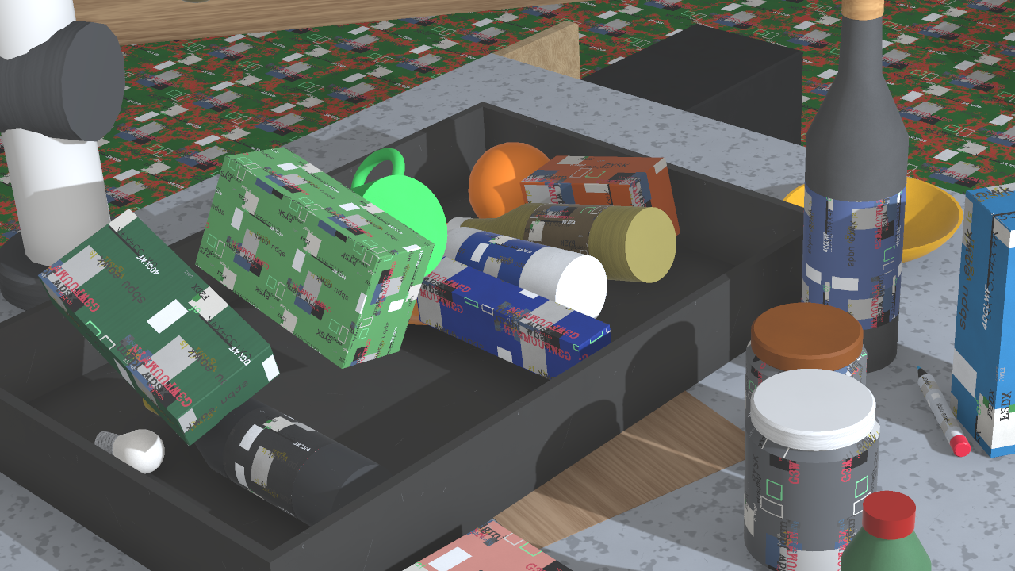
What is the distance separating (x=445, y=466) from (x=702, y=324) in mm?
278

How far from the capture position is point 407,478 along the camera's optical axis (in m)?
1.212

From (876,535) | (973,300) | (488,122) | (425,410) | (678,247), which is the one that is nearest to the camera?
(876,535)

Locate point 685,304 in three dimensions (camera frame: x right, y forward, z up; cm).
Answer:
(13.5, 139.5, -1.4)

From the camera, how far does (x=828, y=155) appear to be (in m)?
1.356

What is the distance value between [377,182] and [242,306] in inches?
8.51

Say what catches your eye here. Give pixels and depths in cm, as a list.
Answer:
- jar [808, 468]: 116.6 cm
- marker [943, 414]: 135.8 cm

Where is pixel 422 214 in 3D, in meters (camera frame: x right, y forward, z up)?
(-0.067, 1.453, 0.056)

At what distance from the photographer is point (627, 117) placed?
1892mm

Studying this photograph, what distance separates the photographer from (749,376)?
1292mm

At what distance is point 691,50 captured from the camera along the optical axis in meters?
3.751

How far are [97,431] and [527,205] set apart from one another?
39.8 centimetres

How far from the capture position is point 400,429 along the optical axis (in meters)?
1.395

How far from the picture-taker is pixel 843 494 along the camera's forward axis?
117.8cm

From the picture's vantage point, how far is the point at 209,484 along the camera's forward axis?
1.345m

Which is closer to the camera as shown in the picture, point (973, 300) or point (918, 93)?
point (973, 300)

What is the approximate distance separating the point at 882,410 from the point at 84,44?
2.317 ft

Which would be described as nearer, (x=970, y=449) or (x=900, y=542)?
(x=900, y=542)
